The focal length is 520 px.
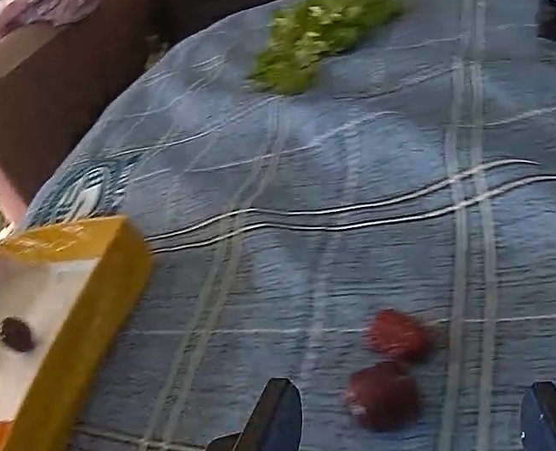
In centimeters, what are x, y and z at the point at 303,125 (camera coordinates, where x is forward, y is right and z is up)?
(37.9, 1.7, 7.4)

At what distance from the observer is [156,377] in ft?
0.906

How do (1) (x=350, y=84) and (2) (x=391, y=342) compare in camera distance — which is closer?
(2) (x=391, y=342)

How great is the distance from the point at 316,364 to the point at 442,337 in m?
0.060

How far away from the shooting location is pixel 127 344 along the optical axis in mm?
309

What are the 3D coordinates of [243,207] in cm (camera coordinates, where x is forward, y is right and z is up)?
(34.1, -2.3, 1.2)

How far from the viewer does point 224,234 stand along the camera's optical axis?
1.102 feet

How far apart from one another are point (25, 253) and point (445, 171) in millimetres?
366

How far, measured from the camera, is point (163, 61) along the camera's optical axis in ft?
2.300

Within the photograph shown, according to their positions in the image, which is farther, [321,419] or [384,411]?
[321,419]

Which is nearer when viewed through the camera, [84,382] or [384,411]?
[384,411]

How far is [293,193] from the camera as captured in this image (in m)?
0.335

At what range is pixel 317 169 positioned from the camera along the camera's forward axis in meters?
0.343

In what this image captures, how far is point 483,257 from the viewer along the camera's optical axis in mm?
230

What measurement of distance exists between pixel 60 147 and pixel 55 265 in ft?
3.824

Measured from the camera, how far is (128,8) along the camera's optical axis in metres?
1.617

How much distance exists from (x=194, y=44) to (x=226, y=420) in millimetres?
570

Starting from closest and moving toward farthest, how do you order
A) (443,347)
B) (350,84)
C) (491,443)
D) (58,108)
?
(491,443), (443,347), (350,84), (58,108)

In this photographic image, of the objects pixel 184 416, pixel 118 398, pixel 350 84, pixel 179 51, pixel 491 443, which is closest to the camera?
pixel 491 443

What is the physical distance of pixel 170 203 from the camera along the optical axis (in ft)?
1.304

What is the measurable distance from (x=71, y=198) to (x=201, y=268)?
25.8 cm

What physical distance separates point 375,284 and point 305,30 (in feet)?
1.151

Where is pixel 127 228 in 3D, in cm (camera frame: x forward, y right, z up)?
(33.5, -10.0, -0.1)
